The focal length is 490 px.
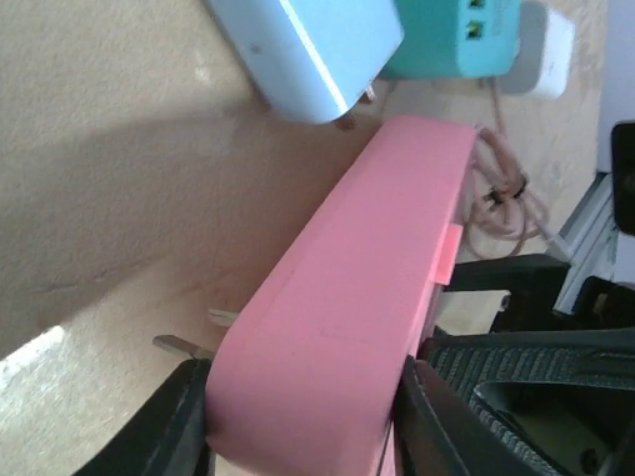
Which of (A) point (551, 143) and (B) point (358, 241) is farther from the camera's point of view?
(A) point (551, 143)

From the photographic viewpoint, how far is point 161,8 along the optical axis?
0.107 meters

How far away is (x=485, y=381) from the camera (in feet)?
0.410

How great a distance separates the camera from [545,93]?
0.238 metres

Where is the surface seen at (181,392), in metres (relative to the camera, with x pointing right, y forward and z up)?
(-0.022, 0.077, -0.024)

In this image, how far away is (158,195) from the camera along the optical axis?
117 millimetres

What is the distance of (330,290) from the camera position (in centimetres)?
9.7

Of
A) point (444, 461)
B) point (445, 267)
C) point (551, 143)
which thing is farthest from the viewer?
point (551, 143)

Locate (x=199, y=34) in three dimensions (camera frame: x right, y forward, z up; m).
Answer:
(-0.029, 0.115, 0.050)

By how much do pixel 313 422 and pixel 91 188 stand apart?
0.222 ft

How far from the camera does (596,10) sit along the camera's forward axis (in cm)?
36.3

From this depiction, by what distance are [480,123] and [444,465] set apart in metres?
0.214

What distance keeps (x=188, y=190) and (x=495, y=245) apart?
8.48 inches

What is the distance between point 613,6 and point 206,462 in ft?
1.693

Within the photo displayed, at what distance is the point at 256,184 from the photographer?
0.460 feet

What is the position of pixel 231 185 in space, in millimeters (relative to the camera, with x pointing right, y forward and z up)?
(-24, 133, 15)

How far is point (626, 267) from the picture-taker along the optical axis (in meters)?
0.589

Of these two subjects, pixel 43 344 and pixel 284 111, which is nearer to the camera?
pixel 43 344

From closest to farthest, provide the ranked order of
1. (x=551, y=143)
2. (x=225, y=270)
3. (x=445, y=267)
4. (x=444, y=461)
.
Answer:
(x=444, y=461)
(x=445, y=267)
(x=225, y=270)
(x=551, y=143)

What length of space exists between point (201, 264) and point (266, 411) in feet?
0.196

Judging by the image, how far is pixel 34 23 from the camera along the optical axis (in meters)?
0.088

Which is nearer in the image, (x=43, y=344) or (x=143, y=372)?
(x=43, y=344)
